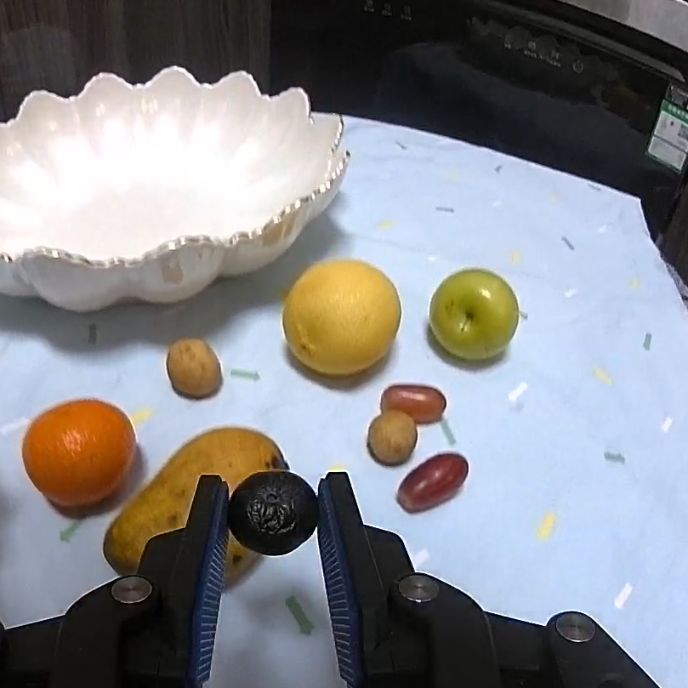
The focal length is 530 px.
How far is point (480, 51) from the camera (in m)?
0.481
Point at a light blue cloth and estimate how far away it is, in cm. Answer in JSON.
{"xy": [601, 501], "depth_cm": 20.0}
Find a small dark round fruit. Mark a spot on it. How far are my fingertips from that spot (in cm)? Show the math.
Where the fingertips would meet: at (274, 496), depth ~ 12.9 cm
Small dark round fruit: at (275, 508), depth ~ 11.5 cm
Ahead = object depth - fingertip depth = 11.5 - 12.9 = -1.4 cm
Right of the fingertips ~ 0.0 cm
Down from the fingertips ~ -0.1 cm
Straight-line distance = sqrt(ahead**2 + right**2 + down**2) = sqrt((-1.4)**2 + 0.0**2 + (-0.1)**2) = 1.4 cm
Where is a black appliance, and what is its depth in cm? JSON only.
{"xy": [572, 67], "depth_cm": 41.6}
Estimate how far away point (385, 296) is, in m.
0.237
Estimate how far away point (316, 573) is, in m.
0.187
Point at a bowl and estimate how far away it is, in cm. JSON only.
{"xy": [119, 190], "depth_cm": 38.0}
